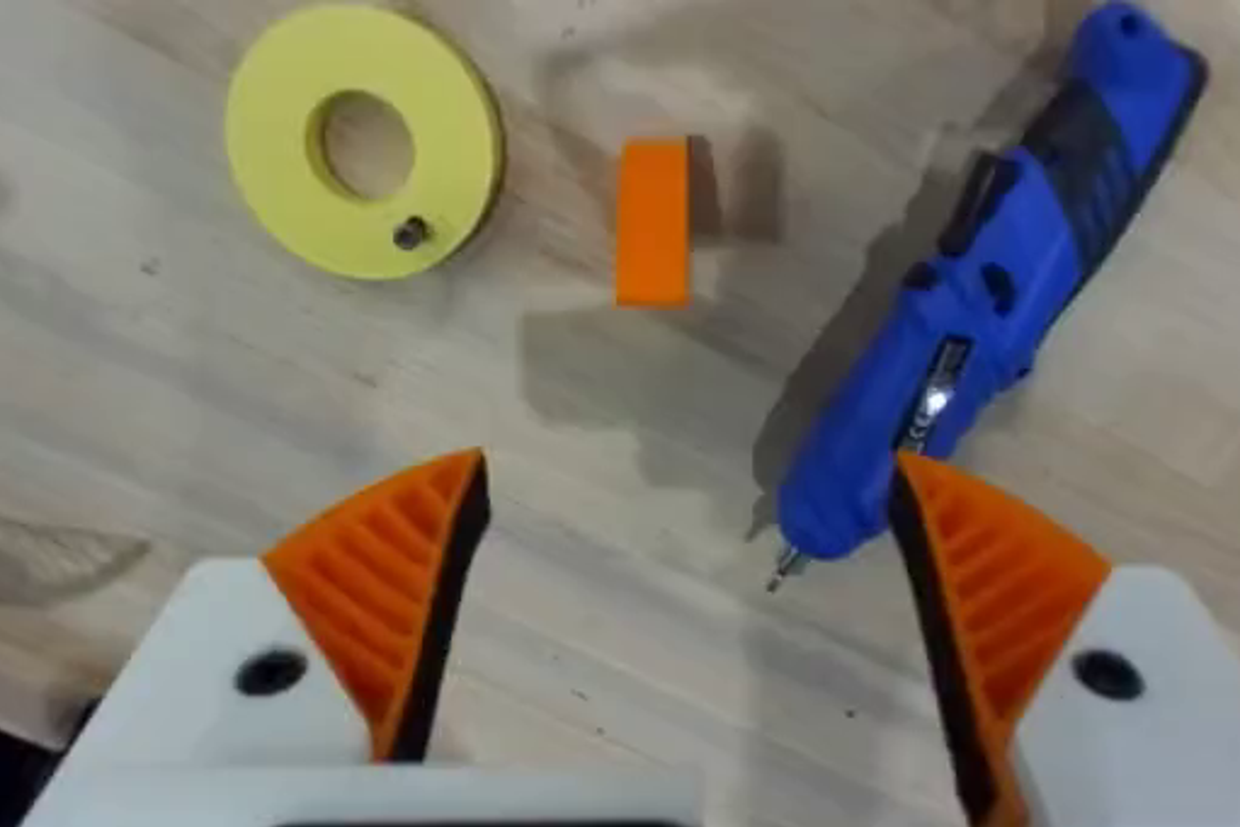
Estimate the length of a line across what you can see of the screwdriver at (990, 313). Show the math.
Actual span ≈ 5.0 cm
Edge pixels: (918, 263), (1039, 347)
Span in pixels = sqrt((1039 - 918)^2 + (347 - 263)^2) = 147 px
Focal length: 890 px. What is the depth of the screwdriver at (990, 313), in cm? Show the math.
Distance from the camera = focal length * actual span / span in pixels = 890 * 5.0 / 147 = 30.3 cm
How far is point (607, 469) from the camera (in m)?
0.356
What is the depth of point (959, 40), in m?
0.298
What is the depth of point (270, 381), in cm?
34.3
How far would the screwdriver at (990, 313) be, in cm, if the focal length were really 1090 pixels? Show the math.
Distance from the camera = focal length * actual span / span in pixels = 1090 * 5.0 / 147 = 37.1 cm
